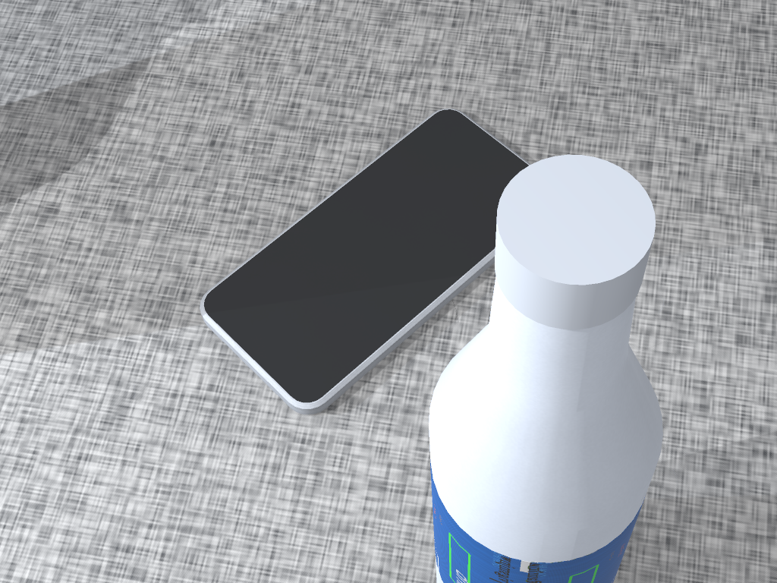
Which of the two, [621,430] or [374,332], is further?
[374,332]

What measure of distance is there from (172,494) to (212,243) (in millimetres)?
113

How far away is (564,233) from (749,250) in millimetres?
290

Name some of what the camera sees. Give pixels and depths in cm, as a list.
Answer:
- phone (366, 263): 48.6 cm

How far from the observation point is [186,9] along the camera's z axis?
57.6 centimetres

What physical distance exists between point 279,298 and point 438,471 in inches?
7.46

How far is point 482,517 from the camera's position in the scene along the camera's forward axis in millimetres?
296

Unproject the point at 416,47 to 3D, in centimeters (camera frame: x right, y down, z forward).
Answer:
(1.3, -11.5, 55.6)

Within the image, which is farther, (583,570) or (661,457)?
(661,457)

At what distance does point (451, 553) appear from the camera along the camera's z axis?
34.3 centimetres

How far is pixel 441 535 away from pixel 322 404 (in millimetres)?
123

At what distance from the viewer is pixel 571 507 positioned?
0.284 metres

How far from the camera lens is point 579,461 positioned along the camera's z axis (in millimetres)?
274

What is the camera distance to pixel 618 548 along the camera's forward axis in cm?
32.7

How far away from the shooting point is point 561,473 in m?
0.276

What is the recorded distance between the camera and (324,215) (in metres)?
0.500

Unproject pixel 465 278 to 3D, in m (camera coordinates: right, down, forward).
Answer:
(0.031, -0.005, 0.481)

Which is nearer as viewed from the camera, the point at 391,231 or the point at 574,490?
the point at 574,490
